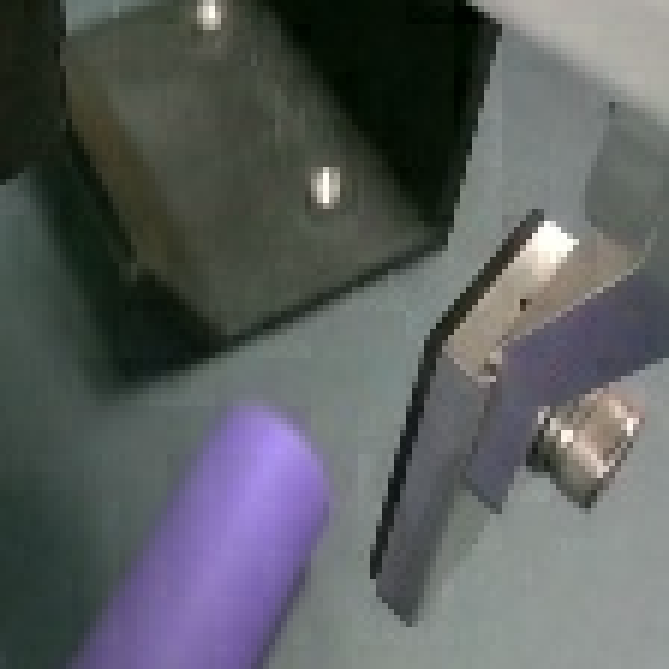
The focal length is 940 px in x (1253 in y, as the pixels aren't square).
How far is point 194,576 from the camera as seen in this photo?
0.618 feet

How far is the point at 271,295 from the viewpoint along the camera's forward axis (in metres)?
0.270

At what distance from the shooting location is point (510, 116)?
34.0 centimetres

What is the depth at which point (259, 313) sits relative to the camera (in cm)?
26.6

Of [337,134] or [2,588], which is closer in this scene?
[2,588]

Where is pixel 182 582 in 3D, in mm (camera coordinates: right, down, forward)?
(-31, 38, 187)

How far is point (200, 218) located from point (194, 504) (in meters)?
0.100

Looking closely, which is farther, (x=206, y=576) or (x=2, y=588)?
(x=2, y=588)

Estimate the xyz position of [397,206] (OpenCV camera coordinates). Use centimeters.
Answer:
(1.8, -2.8, 29.6)

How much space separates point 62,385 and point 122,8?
5.45 inches

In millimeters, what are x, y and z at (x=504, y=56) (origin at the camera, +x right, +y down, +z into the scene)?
(57, -72, 358)

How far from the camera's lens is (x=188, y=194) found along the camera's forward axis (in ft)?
0.945

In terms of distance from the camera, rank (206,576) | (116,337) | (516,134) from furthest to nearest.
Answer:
(516,134) → (116,337) → (206,576)

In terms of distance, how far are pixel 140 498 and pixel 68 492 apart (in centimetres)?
1.9

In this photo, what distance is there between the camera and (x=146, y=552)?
7.66 inches

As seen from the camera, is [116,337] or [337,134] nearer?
[116,337]

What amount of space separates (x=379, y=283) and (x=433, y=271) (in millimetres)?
17

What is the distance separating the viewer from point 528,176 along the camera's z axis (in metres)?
0.324

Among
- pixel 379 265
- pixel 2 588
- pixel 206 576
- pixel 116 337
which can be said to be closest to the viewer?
pixel 206 576

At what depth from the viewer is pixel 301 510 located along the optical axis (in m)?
0.208

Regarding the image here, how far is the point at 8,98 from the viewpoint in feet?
0.573

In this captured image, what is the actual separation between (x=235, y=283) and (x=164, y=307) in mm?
21

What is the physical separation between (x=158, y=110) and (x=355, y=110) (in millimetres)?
63
